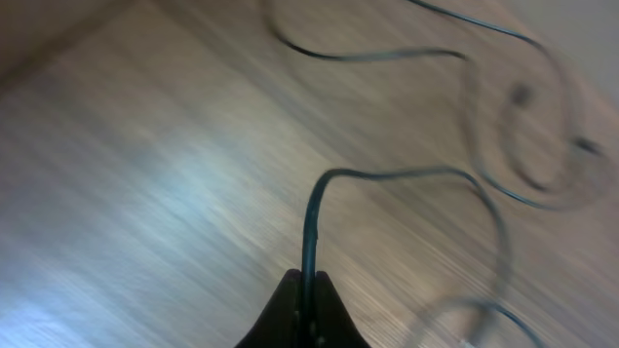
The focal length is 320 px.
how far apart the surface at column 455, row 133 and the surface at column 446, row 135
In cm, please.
Approximately 1.0 centimeters.
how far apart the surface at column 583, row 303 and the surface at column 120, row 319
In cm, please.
Approximately 40.4 centimeters.
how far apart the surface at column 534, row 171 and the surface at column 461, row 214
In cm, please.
Approximately 10.1 centimeters.
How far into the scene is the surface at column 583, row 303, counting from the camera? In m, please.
Approximately 0.299 meters.
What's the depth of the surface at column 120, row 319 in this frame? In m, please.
Approximately 0.219 meters.
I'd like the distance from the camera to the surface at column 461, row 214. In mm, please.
Approximately 290 millimeters.
